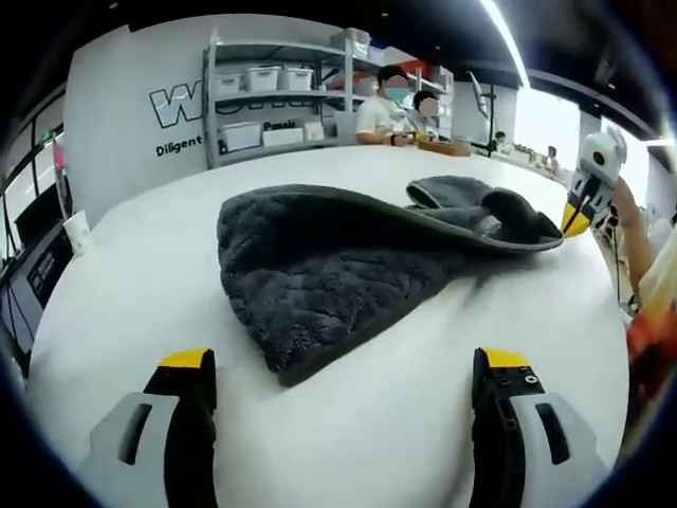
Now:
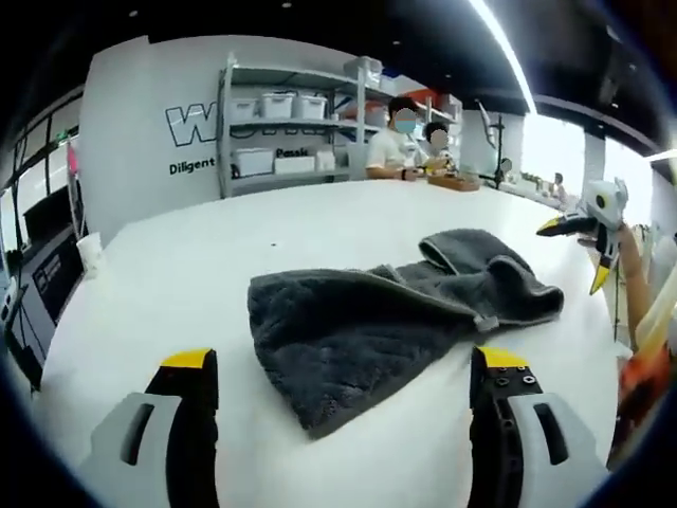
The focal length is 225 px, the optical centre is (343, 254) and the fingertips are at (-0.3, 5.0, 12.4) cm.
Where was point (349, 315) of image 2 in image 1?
[327, 238]
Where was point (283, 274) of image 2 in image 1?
[253, 192]
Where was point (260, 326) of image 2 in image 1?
[228, 249]
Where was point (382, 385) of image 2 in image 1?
[366, 318]
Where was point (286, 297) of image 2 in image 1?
[255, 214]
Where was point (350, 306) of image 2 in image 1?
[328, 227]
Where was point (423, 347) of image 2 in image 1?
[413, 277]
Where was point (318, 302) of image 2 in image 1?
[290, 216]
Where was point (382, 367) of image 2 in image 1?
[365, 295]
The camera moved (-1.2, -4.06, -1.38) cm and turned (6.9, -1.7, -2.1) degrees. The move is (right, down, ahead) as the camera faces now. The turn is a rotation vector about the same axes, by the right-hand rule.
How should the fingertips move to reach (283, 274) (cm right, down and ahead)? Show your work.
Match in image 1: (253, 192)
Lens distortion: too large to triangulate
Estimated depth ≈ 15.9 cm
Right of the camera = (x − centre x) × depth ÷ focal length = (283 − 343) × 15.9 ÷ 225 = -4.2 cm
Down from the camera = (y − centre y) × depth ÷ focal length = (274 − 254) × 15.9 ÷ 225 = 1.4 cm
Offset = (right, down, depth) − fingertips = (-4.2, 1.4, 15.9) − (-0.3, 5.0, 12.4) = (-3.9, -3.6, 3.5) cm
If I closed now, would that point be between the fingertips? no
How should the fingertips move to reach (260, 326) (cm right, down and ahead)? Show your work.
Match in image 1: (228, 249)
Lens distortion: too large to triangulate
Estimated depth ≈ 14.7 cm
Right of the camera ≈ -5.9 cm
Down from the camera ≈ 5.2 cm
Offset = (right, down, depth) − fingertips = (-5.9, 5.2, 14.7) − (-0.3, 5.0, 12.4) = (-5.6, 0.2, 2.3) cm
If I closed now, would that point be between the fingertips? no
